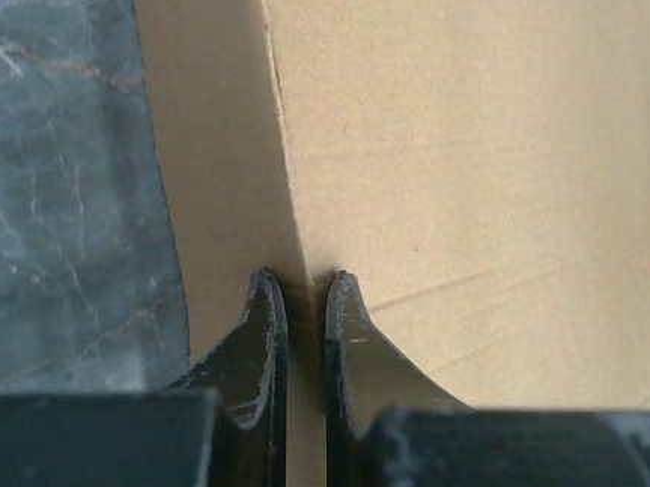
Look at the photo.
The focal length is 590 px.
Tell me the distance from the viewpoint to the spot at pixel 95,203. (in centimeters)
16.6 centimetres.
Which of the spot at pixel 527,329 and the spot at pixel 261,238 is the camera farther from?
The spot at pixel 527,329.
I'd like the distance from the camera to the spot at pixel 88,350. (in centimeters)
16.4 centimetres.
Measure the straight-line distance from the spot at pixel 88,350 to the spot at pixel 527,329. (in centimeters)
13.3 centimetres.
